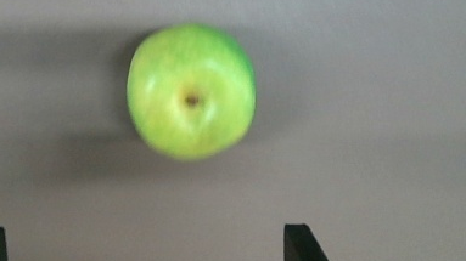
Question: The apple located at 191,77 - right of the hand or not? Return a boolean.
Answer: True

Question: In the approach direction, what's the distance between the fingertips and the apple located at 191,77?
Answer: 11 cm.

